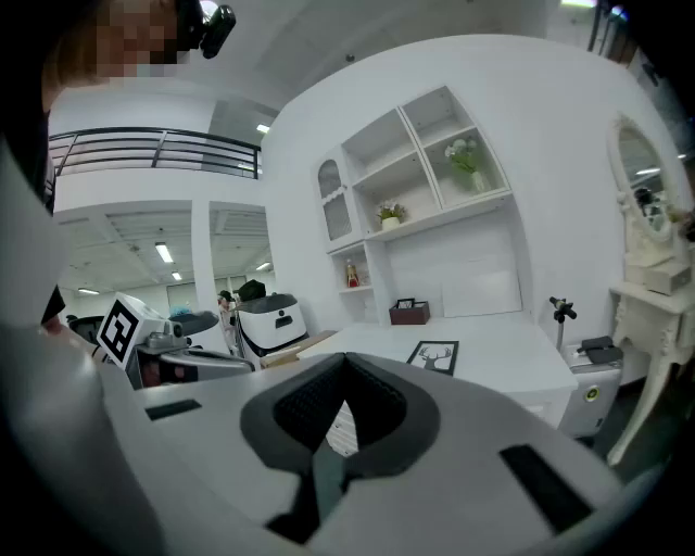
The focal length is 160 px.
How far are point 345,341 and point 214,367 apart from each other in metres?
0.75

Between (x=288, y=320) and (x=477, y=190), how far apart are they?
1.53m

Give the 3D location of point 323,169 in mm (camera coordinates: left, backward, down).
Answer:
(171, -978, -694)

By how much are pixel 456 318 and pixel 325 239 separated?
0.89m

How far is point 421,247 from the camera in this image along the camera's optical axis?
0.90 m

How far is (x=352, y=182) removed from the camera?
86.7 cm

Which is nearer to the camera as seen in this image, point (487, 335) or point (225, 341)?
point (487, 335)

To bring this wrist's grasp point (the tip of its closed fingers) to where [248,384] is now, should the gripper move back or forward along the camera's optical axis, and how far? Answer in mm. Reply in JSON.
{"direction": "back", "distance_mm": 55}

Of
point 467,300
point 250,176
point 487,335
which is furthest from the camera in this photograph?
point 250,176

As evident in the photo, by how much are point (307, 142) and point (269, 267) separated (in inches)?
131.45

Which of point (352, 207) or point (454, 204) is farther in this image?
point (352, 207)

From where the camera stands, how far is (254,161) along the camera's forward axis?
2.26 metres

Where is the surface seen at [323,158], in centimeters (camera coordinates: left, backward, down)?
(17.2, -95.9, -77.9)

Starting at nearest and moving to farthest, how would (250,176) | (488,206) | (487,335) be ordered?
(487,335), (488,206), (250,176)

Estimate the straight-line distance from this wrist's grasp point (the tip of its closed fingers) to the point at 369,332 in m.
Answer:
0.83

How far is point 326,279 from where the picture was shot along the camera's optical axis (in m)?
1.42

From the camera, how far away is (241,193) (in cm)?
190.8

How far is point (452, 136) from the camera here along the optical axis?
0.51 metres

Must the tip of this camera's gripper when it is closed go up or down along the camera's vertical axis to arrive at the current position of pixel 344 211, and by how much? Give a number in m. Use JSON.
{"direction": "up", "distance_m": 0.416}

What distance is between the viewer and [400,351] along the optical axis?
1.953ft

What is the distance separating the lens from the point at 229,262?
3637mm

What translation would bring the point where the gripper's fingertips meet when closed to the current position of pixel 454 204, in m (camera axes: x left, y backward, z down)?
(-0.429, -0.457, -0.332)

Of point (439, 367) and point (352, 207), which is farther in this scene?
point (352, 207)

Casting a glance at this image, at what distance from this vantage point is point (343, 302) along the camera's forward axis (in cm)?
104.3

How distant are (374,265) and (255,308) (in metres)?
1.01

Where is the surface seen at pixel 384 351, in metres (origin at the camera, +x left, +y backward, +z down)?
(-0.148, -0.629, 0.316)

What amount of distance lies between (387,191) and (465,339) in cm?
91.9
